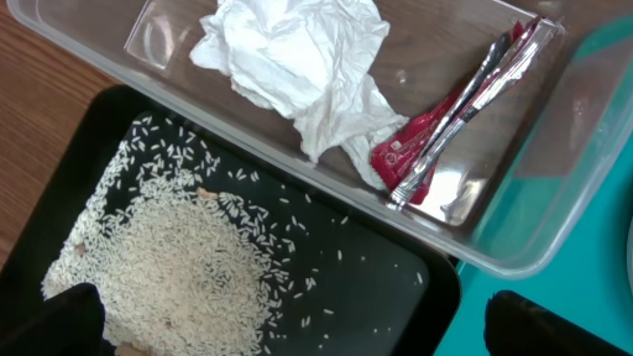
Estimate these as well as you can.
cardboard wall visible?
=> no
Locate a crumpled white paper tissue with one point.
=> (289, 33)
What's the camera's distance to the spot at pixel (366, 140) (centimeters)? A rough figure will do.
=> 27 cm
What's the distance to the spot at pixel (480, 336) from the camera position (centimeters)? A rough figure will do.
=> 28 cm
